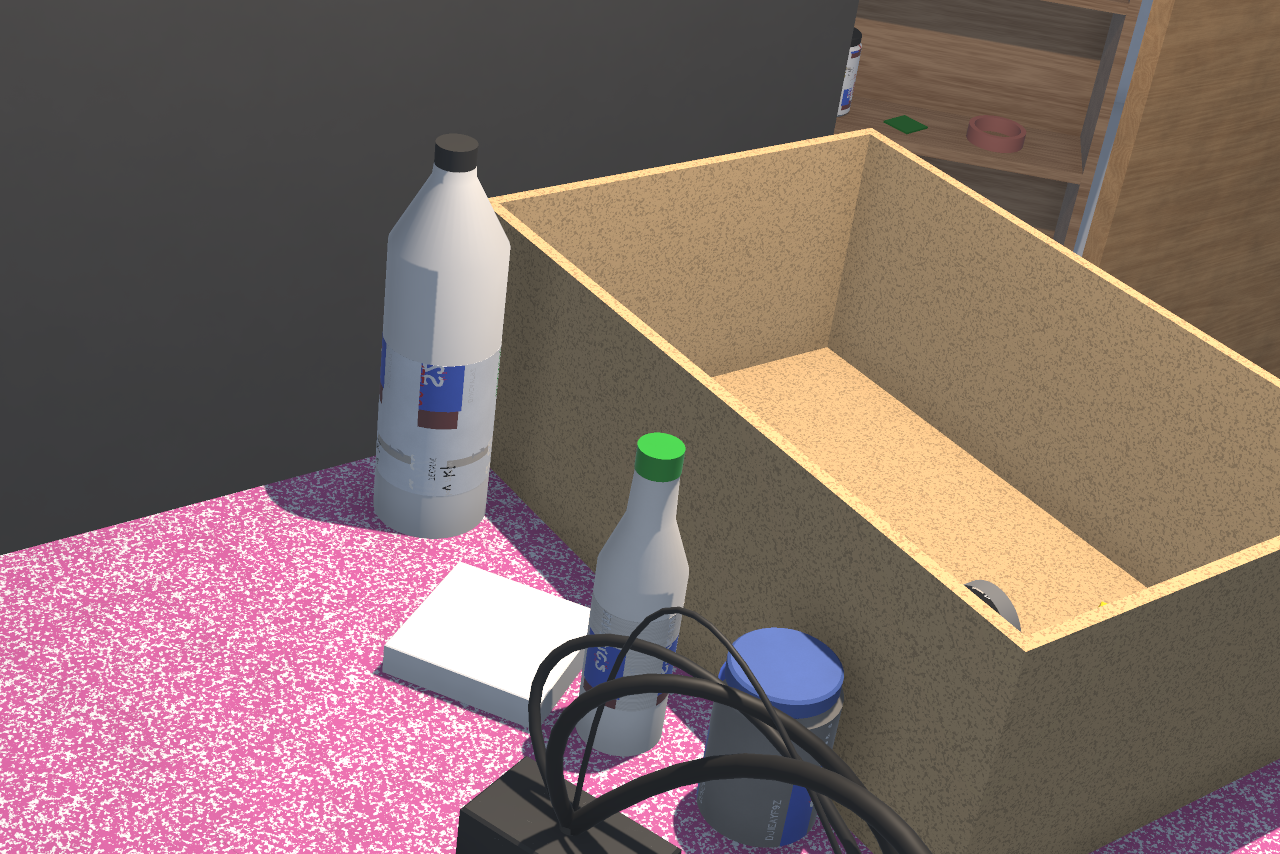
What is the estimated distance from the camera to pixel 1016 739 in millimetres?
1102

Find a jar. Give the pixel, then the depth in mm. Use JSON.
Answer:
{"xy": [795, 690], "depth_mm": 1151}

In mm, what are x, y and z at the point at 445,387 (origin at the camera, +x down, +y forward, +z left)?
(-29, 1372, 142)

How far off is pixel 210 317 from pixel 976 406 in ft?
2.299

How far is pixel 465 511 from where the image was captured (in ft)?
4.739

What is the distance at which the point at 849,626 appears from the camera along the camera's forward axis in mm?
1184

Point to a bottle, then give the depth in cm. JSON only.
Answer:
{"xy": [441, 351], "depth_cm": 135.5}

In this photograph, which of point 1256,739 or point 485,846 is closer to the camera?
point 485,846

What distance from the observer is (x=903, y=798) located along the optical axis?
1.178 meters

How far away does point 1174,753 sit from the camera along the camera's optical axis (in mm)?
1239

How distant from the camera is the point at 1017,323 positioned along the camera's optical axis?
155.3cm

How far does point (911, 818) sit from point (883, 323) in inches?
24.34

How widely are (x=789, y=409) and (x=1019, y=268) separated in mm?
246

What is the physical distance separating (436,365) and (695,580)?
0.800ft

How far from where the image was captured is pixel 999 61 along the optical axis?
3.086 meters

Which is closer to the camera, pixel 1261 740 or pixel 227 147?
pixel 1261 740

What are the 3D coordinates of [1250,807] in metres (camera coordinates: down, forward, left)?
(0.262, 1.300, -0.421)

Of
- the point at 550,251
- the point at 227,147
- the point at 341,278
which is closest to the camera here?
the point at 550,251

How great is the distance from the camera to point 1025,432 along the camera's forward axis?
157.4cm
